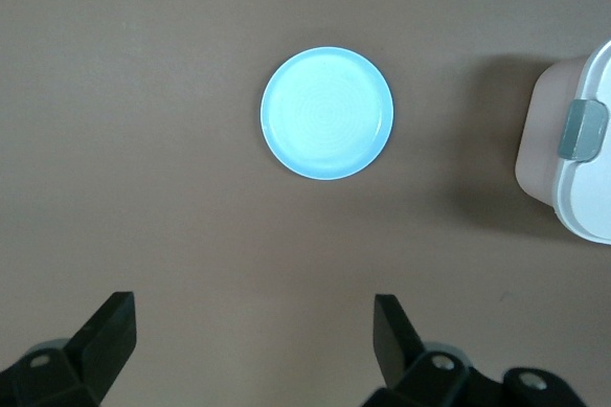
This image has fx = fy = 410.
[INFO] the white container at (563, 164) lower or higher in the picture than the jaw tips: higher
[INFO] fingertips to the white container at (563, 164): 322 millimeters right, 36 millimeters up and 282 millimeters forward
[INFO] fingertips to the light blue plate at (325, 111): 76 millimeters right, 100 millimeters up and 430 millimeters forward
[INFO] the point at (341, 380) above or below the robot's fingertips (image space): below
